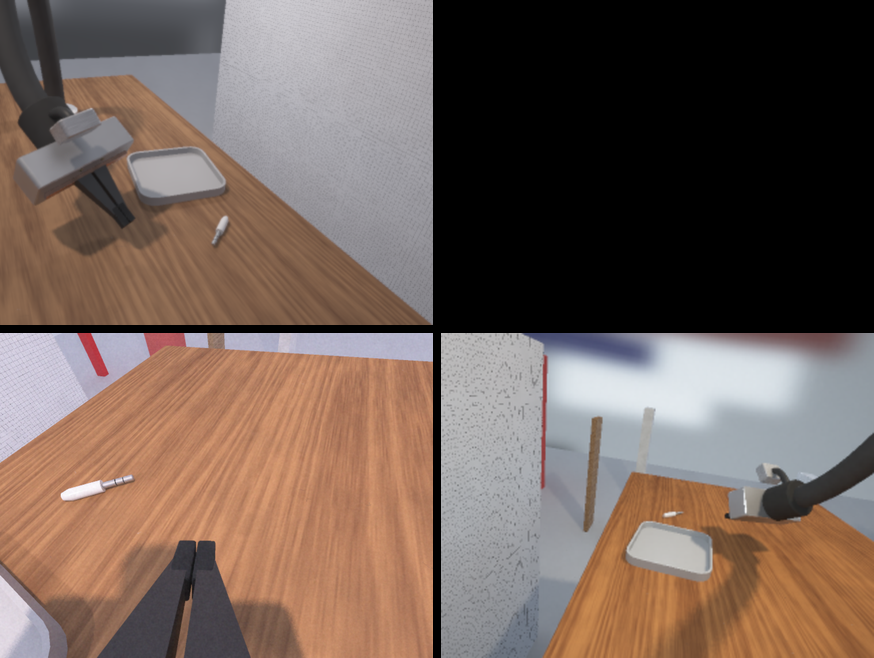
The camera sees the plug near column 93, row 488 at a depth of 20.7 centimeters.
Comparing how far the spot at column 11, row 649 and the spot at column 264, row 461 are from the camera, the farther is the spot at column 264, row 461.
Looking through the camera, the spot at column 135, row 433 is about 27.5 centimeters away.
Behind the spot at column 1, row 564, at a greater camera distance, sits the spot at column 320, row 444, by 5.8 centimeters.
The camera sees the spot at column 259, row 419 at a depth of 27.1 centimeters.
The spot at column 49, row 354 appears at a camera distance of 58.5 centimeters.
